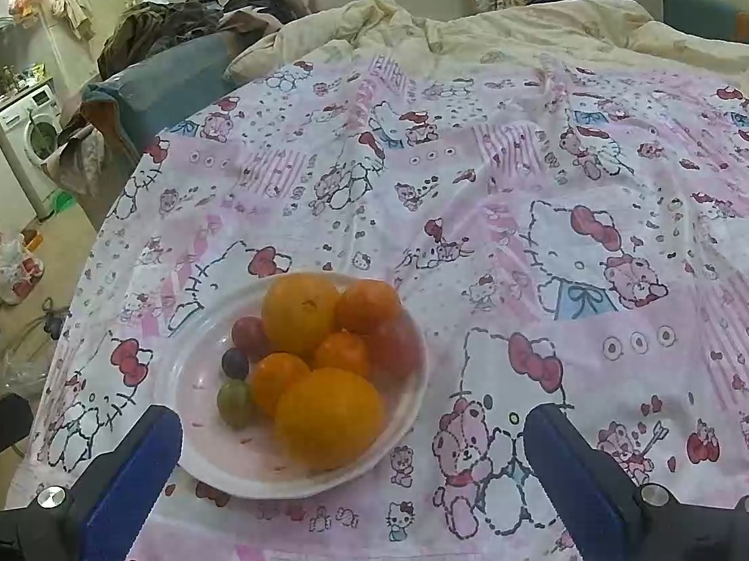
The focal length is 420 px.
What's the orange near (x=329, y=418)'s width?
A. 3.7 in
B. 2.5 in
B
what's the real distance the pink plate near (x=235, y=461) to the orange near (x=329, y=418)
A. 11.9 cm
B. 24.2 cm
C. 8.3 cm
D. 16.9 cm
C
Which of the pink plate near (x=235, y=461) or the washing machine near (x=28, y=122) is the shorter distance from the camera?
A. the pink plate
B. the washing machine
A
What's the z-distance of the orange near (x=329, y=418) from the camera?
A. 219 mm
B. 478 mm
A
